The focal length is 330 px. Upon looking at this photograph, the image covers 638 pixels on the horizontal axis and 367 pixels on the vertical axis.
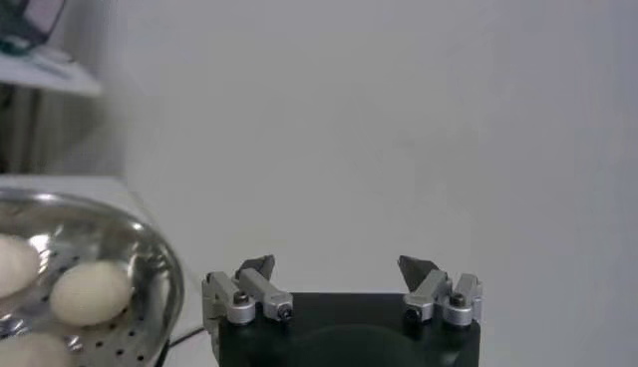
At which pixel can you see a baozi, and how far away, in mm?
(91,292), 355 mm

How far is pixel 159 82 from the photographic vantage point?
0.757 meters

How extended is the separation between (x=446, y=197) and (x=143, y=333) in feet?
1.234

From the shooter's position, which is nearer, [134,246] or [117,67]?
[134,246]

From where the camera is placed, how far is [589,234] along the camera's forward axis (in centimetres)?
29.4

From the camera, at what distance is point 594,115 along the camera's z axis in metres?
0.291

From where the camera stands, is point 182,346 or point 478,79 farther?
point 182,346

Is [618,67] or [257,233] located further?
[257,233]

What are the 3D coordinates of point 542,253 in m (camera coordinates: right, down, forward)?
(0.215, 0.067, 0.316)

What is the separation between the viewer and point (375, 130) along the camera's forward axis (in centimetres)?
42.2

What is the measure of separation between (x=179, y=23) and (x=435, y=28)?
1.891ft

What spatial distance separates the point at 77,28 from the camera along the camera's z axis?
971mm

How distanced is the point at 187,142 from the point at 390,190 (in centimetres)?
47.4

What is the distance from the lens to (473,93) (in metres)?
0.351

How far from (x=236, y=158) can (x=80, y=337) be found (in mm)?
343

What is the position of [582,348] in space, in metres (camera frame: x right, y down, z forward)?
(0.241, 0.151, 0.300)

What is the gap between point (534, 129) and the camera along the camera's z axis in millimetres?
318

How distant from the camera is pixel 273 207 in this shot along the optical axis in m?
0.539
